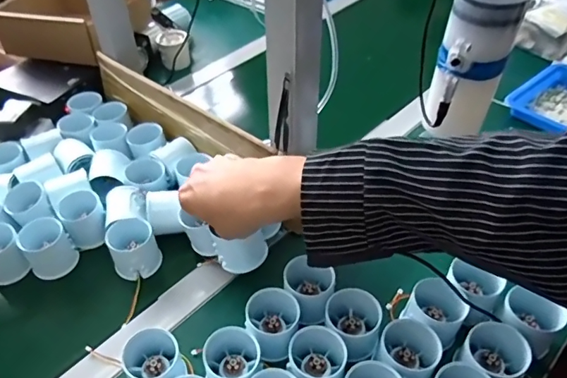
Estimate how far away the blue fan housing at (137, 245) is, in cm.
54.3
